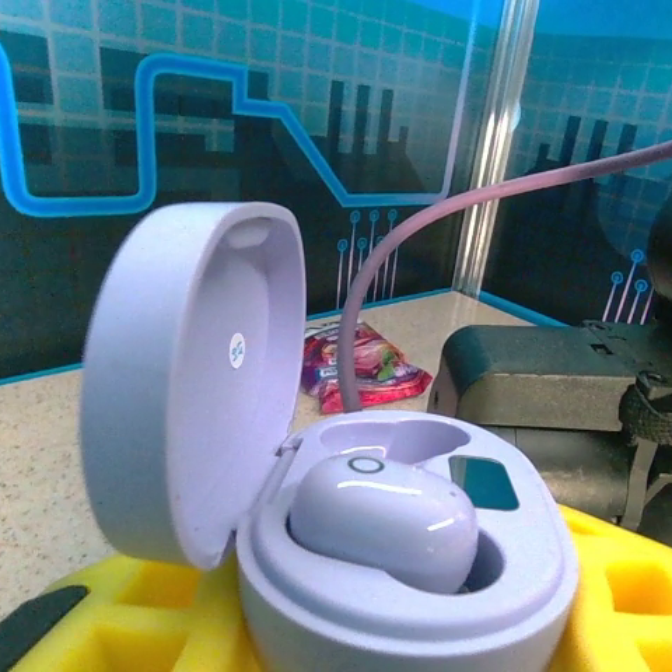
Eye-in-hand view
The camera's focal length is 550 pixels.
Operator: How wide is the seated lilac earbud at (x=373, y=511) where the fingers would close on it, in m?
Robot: About 0.011 m.
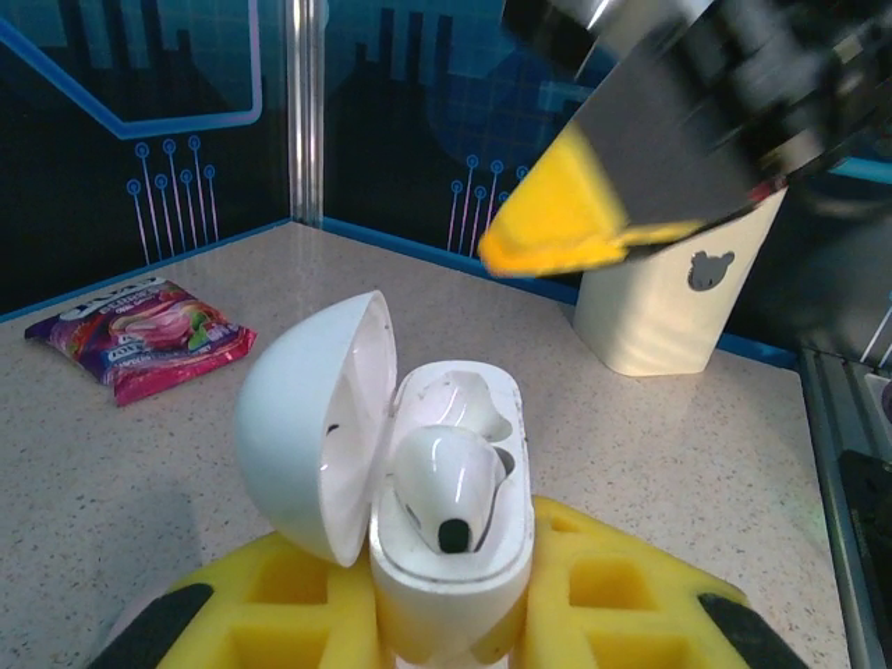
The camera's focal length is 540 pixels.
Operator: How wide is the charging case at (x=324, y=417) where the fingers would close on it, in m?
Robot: About 0.041 m.
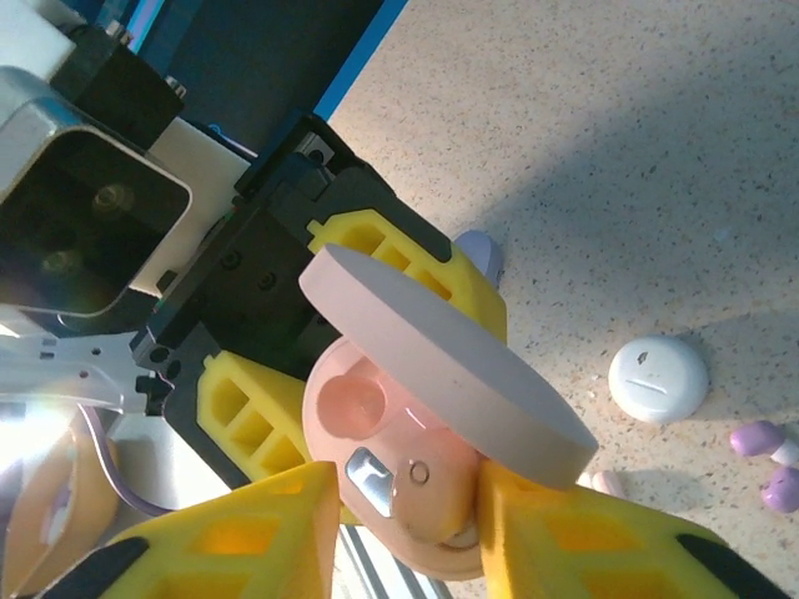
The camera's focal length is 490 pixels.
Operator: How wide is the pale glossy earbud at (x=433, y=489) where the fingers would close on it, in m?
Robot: About 0.016 m.
